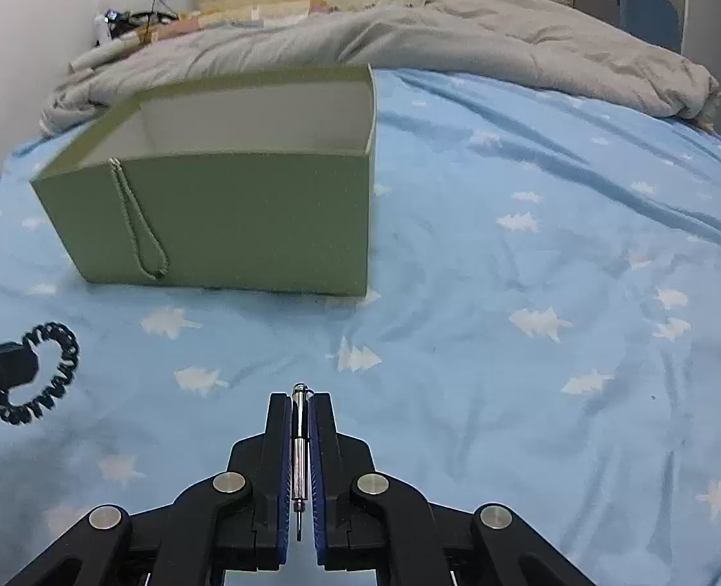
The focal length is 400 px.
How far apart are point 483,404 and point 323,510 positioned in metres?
0.166

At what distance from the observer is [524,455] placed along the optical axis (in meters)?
0.187

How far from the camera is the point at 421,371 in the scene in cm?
22.9

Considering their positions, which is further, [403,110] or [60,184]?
[403,110]

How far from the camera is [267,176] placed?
0.209 m

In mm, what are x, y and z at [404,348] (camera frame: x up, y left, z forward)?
(-33, -27, 241)

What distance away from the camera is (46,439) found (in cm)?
18.0

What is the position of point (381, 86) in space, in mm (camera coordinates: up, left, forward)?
(333, -44, 585)

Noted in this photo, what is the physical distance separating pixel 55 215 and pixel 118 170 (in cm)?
7.8

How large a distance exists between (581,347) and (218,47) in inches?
30.29

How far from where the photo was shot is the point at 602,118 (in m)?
0.541

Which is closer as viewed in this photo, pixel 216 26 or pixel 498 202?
pixel 498 202

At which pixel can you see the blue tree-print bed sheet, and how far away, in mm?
(557, 357), 232 mm

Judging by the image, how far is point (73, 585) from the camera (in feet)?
0.126

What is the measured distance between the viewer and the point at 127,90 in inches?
24.28

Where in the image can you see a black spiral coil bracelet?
[56,367]

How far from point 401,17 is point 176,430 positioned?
0.785 metres

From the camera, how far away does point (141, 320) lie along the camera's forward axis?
0.251 meters

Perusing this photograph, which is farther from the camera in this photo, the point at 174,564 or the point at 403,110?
the point at 403,110

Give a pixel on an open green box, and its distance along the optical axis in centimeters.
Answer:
(234, 215), 23.1 centimeters
